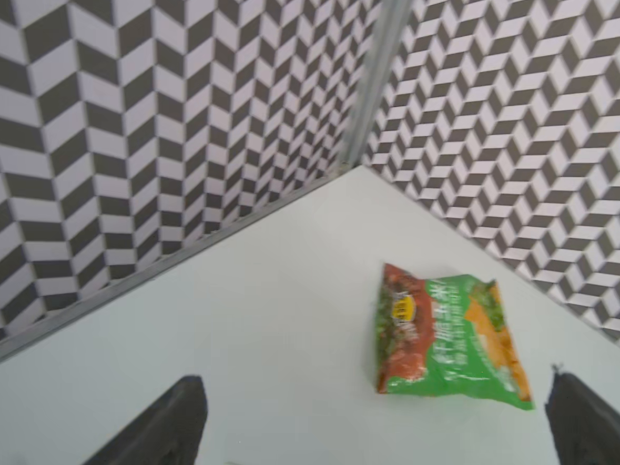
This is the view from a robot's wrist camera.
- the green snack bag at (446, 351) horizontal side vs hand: Right.
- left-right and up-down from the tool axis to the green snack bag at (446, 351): 78mm right / 182mm down.
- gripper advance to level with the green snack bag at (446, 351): 158mm.
